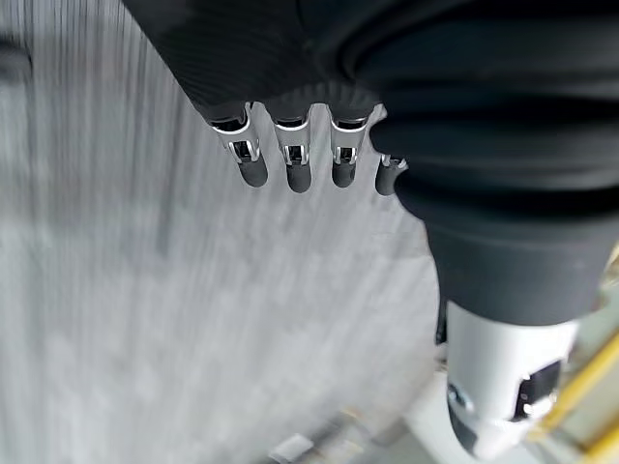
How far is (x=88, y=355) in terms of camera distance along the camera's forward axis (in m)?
0.623

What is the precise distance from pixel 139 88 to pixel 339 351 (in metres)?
1.027

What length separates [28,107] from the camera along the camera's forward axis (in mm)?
395

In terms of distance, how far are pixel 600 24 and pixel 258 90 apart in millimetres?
72

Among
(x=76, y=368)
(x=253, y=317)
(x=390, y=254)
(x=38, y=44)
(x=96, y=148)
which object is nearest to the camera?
(x=38, y=44)

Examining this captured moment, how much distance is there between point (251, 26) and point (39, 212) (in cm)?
56.4

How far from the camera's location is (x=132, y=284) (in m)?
0.596

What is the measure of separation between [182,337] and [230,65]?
0.771m

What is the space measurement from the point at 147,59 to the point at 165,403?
809 millimetres

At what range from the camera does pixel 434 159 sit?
2.37 inches

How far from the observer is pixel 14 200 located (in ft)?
1.429

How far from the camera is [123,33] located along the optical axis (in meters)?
0.407

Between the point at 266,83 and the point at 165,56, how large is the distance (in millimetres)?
26

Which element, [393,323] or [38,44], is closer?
[38,44]

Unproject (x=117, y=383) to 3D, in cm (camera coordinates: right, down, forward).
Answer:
(-45.7, 30.9, 70.0)

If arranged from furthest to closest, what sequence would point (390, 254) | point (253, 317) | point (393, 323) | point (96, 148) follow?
point (393, 323)
point (390, 254)
point (253, 317)
point (96, 148)

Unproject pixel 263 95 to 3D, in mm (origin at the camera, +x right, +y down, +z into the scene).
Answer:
(-15, -44, 86)

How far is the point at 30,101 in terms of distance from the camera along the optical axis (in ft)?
1.289

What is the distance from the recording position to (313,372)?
1147 millimetres

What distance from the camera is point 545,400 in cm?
8.3

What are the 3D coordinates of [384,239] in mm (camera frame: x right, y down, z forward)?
(223, -33, 986)

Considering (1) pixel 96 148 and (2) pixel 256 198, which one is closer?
(1) pixel 96 148

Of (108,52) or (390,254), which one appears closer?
(108,52)
